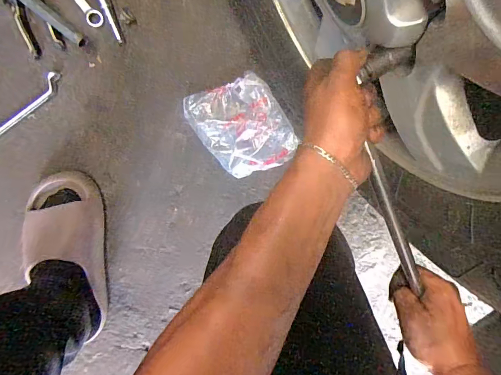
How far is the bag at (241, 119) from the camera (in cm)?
64.2
